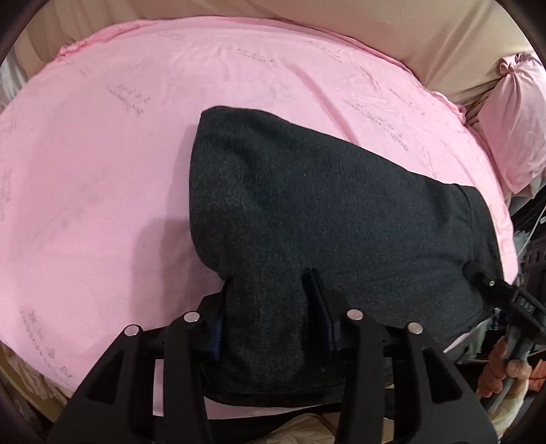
Along the viewing direction, how far away is point 332,54? Tell me briefly.
Roughly 0.357 m from the viewpoint.
Measure the straight-line distance from point 332,54 to point 211,153. Tell me briefly.
Around 0.447 m.
From where the camera sits, does point 354,126 lie nearer than point 331,302? (yes/no)
No
How much is the distance from point 192,224 to point 331,302? Tell me briefly.
Somewhere around 0.089 m.
How far away does point 227,312 sit from the point where this was shot? Answer in a sentence.
Point 227,312 sits about 0.091 m away.
Depth reading at point 108,337? Answer in a sentence.
It's roughly 0.090 m from the lens.
How far from the camera would you say point 211,153 is? Answer in a sentence.
Point 211,153 sits about 0.140 m away.
